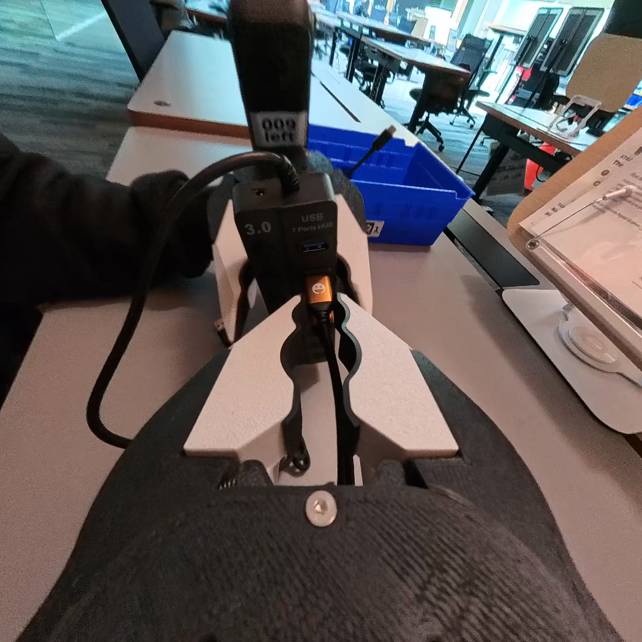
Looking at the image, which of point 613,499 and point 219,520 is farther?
point 613,499

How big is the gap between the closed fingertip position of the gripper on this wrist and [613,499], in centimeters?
34.5

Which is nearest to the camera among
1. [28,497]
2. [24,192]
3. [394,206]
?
[28,497]

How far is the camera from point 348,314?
0.372ft

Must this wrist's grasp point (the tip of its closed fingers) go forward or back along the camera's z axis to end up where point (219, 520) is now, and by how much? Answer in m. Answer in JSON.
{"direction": "back", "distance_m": 0.105}

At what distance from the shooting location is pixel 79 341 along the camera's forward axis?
254 mm

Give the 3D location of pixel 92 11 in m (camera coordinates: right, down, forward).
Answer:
(-3.286, -4.454, 3.872)

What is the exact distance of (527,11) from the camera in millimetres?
4350

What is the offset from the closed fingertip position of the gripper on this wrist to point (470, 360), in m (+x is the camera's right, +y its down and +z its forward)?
(0.184, 0.064, 0.179)

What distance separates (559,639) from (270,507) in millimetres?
45

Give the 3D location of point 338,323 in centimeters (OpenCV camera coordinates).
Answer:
(0.8, 0.1, 12.4)

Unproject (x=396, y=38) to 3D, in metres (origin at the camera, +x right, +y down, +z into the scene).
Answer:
(0.933, -3.478, 3.318)

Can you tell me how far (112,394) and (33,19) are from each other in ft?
20.414

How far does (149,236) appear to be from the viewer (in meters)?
0.266

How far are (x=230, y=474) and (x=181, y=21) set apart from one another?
3.579 meters

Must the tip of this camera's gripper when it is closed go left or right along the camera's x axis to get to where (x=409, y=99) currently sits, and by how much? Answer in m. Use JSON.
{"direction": "right", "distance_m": 1.609}

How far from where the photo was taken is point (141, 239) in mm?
264

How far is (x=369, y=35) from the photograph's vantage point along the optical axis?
340.2 cm

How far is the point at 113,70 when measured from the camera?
3.059 metres

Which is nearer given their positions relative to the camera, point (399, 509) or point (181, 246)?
point (399, 509)

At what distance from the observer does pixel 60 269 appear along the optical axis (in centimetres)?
25.5

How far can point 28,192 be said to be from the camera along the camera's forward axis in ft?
0.766

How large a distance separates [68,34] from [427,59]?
4.591m

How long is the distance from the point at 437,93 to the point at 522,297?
370.3 cm

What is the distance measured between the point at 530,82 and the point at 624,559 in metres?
4.642

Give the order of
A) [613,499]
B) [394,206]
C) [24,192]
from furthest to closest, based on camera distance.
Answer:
[394,206] → [613,499] → [24,192]

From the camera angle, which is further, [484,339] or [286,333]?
[484,339]
